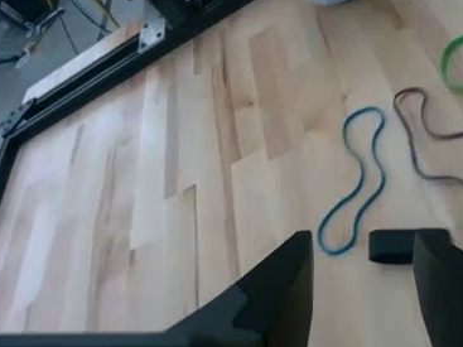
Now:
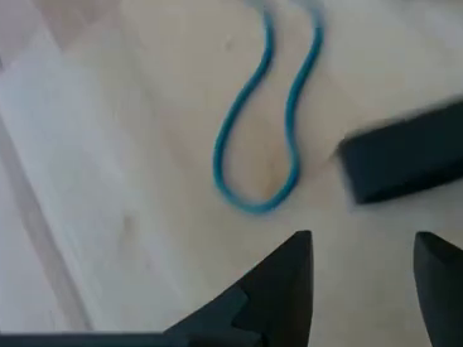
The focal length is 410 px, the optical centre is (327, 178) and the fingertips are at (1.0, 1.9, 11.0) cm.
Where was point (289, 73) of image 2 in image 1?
[364, 197]
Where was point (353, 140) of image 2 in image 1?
[376, 231]
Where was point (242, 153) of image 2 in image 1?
[333, 227]
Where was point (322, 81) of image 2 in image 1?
[377, 205]
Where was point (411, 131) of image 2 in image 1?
[401, 234]
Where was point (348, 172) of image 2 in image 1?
[370, 243]
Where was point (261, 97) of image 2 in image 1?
[349, 204]
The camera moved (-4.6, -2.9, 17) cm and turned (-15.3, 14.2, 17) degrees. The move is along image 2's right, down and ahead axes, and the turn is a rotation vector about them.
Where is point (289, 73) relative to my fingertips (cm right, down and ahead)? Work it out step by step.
In image 1: (364, 197)
Lens distortion: small
Without the rotation = (364, 197) rotated by (15.3, -14.2, -17) degrees = (250, 90)
Shift in x = 250 - 289 = -39 px
Pixels from centre = 250 - 327 = -77 px
Depth = (focal length × move right - pixels from centre × move ahead) / shift = (410 × (-4.6) - (-77) × 17) / (-39) = (-1886 - (-1309)) / (-39) = -577 / (-39) = 14.8 cm
Right of the camera = (x - centre x) × depth / focal length = (289 - 327) × 14.8 / 410 = -1.4 cm
Down from the camera = (y - centre y) × depth / focal length = (73 - 178) × 14.8 / 410 = -3.8 cm
Offset = (right, down, depth) - fingertips = (-1.4, -3.8, 14.8) - (1.0, 1.9, 11.0) = (-2.4, -5.7, 3.8) cm
Is that point where the fingertips would close? no
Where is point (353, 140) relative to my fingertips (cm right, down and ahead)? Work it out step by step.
In image 1: (376, 231)
Lens distortion: small
Without the rotation = (376, 231) rotated by (15.3, -14.2, -17) degrees = (272, 120)
Shift in x = 272 - 353 = -81 px
Pixels from centre = 272 - 327 = -55 px
Depth = (focal length × move right - pixels from centre × move ahead) / shift = (410 × (-4.6) - (-55) × 17) / (-81) = (-1886 - (-935)) / (-81) = -951 / (-81) = 11.7 cm
Right of the camera = (x - centre x) × depth / focal length = (353 - 327) × 11.7 / 410 = 0.7 cm
Down from the camera = (y - centre y) × depth / focal length = (140 - 178) × 11.7 / 410 = -1.1 cm
Offset = (right, down, depth) - fingertips = (0.7, -1.1, 11.7) - (1.0, 1.9, 11.0) = (-0.3, -3.0, 0.7) cm
Is that point where the fingertips would close? no
